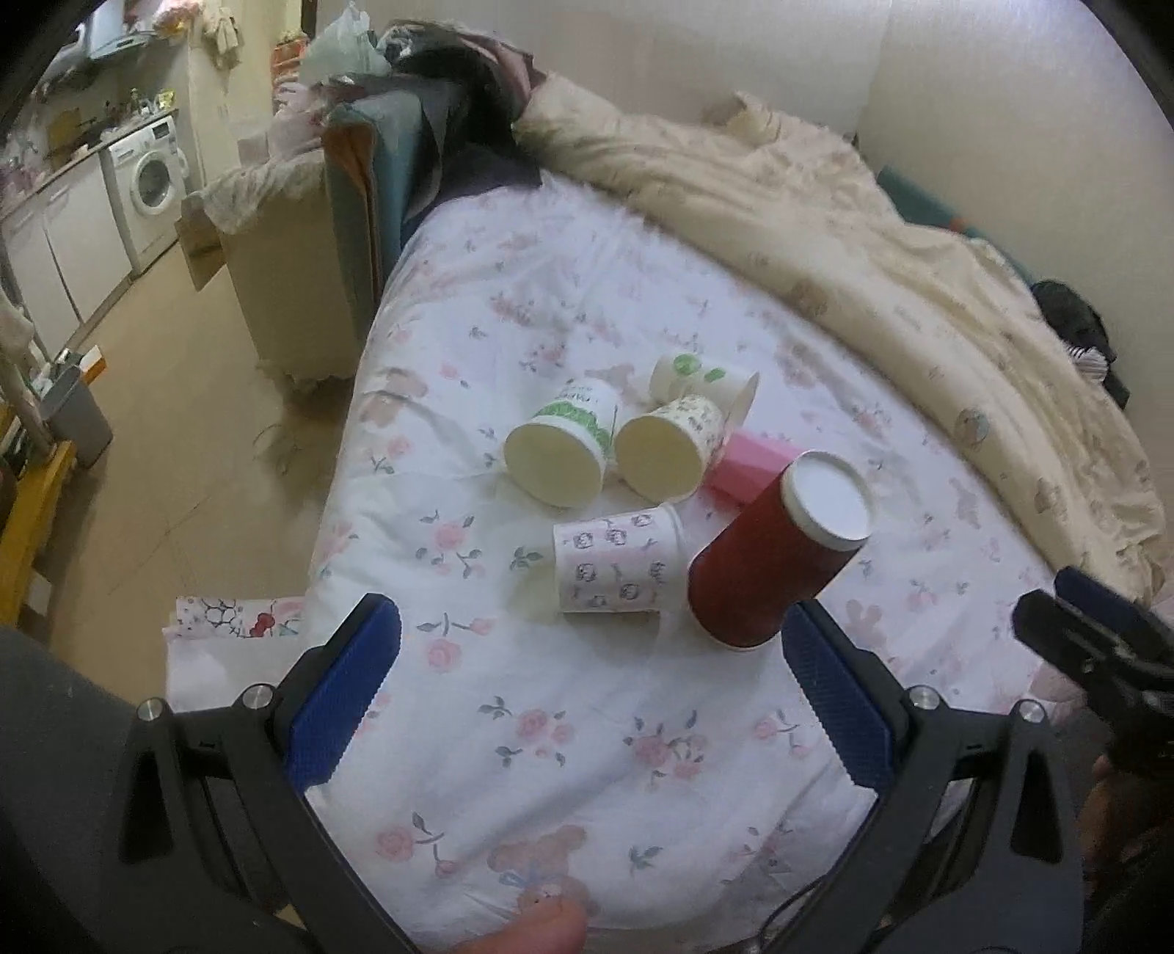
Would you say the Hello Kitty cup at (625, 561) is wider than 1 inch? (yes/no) yes
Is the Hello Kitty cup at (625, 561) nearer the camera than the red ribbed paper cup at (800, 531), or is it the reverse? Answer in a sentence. The nearer one is the red ribbed paper cup.
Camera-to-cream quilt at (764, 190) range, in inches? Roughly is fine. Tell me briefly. Estimated at 29 inches.
